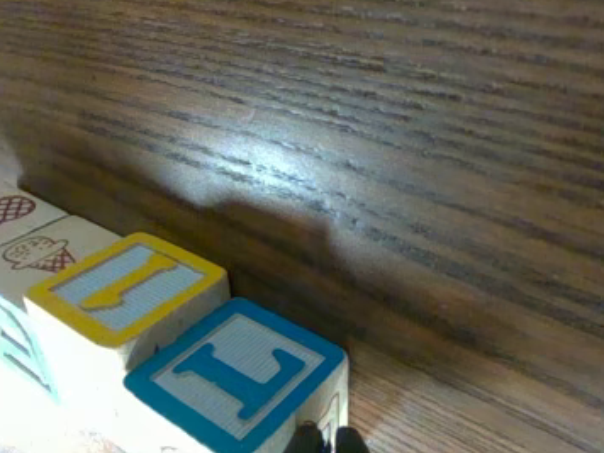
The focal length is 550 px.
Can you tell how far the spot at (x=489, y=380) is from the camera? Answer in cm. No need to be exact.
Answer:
8 centimetres or so.
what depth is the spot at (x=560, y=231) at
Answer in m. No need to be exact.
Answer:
Close to 0.07 metres.
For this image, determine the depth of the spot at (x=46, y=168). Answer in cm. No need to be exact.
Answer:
15 centimetres or so.
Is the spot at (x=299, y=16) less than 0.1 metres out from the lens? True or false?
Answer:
true
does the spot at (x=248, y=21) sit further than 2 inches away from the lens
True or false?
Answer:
true
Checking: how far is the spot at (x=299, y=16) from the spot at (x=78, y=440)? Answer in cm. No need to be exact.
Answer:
Just about 23 centimetres.
